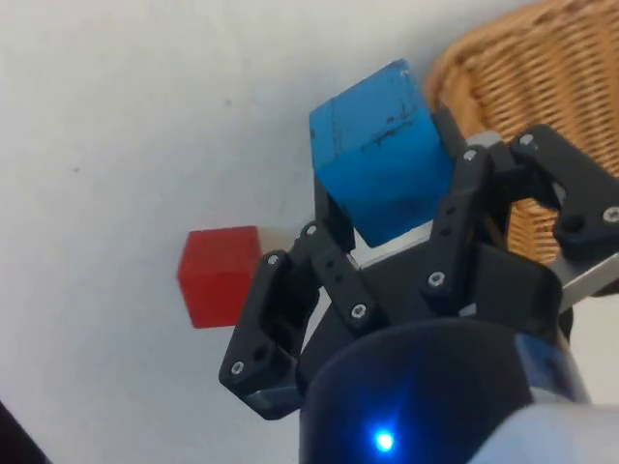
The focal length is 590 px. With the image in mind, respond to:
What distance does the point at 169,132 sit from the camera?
37.5 centimetres

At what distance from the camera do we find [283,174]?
0.392 metres

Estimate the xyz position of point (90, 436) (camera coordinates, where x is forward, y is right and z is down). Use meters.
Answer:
(0.559, -0.208, 0.183)

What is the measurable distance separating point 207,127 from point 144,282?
0.466 ft

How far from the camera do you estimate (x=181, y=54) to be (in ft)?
1.137

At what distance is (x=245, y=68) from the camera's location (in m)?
0.350

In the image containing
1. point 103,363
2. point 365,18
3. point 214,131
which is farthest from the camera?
point 103,363

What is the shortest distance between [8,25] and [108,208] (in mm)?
128

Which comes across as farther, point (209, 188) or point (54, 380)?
point (54, 380)

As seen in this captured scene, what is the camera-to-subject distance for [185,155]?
0.384 metres

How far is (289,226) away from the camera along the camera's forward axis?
16.37 inches

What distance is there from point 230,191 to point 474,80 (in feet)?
0.560

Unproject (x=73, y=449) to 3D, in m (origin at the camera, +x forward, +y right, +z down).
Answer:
(0.571, -0.228, 0.199)

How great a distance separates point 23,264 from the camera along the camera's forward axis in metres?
0.440

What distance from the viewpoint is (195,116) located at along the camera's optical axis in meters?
0.369

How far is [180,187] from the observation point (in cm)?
39.8

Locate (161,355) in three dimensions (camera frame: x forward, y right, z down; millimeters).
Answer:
(494, -126, 95)

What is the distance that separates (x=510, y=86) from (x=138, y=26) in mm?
215

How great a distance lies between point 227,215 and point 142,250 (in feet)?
0.236

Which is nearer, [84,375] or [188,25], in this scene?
[188,25]

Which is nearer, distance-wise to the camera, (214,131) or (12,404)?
(214,131)

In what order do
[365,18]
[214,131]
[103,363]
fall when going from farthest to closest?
[103,363] > [214,131] > [365,18]

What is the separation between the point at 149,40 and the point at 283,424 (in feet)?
1.169
